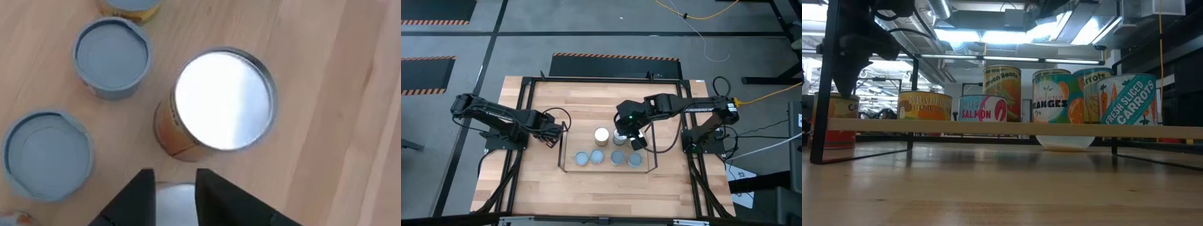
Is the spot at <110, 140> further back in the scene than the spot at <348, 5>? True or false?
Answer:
false
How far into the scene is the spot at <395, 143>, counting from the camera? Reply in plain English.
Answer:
Measured from the camera, the spot at <395, 143> is 41.1 cm away.
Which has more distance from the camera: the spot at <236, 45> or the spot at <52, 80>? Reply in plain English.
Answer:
Measured from the camera, the farther of the spot at <52, 80> and the spot at <236, 45> is the spot at <236, 45>.
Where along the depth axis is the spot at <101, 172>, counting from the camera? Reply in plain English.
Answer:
Looking through the camera, the spot at <101, 172> is about 28.3 cm away.
